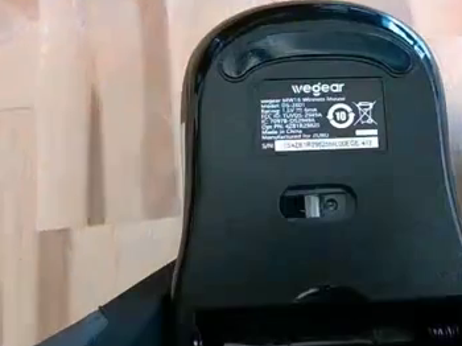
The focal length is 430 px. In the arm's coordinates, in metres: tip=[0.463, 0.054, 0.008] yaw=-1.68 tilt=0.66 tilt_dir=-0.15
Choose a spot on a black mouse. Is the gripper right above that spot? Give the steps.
Black mouse: pixel (328, 189)
Where the gripper would land: (328, 275)
Offset right in the picture ~ -0.004 m
Offset up in the picture ~ 0.012 m
Picture right, in the arm's axes = (cos(yaw), sin(yaw)) = (cos(-1.68), sin(-1.68)) = (-0.109, -0.994)
Picture up, in the arm's axes = (-sin(yaw), cos(yaw)) = (0.994, -0.109)
Move = offset right * picture right + offset up * picture up = -0.004 * (-0.109, -0.994) + 0.012 * (0.994, -0.109) = (0.012, 0.003) m
New position = tip + move = (0.463, 0.054) + (0.012, 0.003) = (0.475, 0.057) m
Distance to move = sqrt(0.012**2 + 0.003**2) = 0.012 m
Lined up (within 0.02 m)? 0.012 < 0.02, so yes
